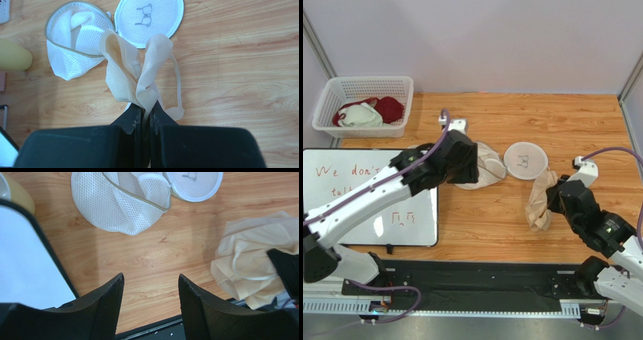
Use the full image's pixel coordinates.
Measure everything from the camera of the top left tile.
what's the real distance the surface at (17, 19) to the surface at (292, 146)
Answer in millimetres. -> Straight line: 753 mm.
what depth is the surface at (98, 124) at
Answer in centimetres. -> Roughly 34.0 cm.
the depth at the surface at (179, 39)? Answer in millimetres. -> 310 mm.
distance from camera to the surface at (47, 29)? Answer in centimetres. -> 33.2 cm from the camera.
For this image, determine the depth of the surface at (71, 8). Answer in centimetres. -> Roughly 36.0 cm.
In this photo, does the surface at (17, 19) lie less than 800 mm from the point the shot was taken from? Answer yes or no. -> yes
